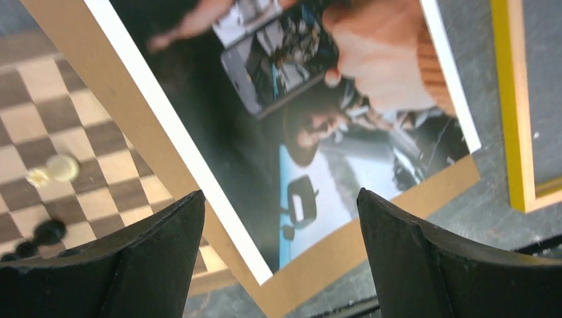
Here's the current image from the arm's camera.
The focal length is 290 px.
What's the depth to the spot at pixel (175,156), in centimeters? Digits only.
26.9

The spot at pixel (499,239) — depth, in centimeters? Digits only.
37.7

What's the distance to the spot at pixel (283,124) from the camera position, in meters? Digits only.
0.285

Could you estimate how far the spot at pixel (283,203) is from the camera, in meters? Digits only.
0.301

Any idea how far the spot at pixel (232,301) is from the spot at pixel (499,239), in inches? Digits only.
14.0

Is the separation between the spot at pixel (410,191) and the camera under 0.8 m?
Yep.

